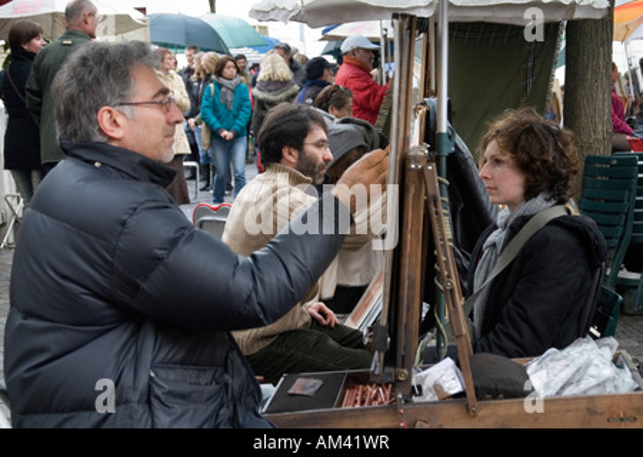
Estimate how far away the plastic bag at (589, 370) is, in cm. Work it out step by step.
Opposite edges: (526, 371), (626, 365)
Actual span ≈ 26.3 cm
Span in the image = sqrt((626 - 526)^2 + (371 - 365)^2) = 100 px
Focal length ≈ 830 px
Depth = focal length * actual span / span in the image = 830 * 26.3 / 100 = 218.3 cm
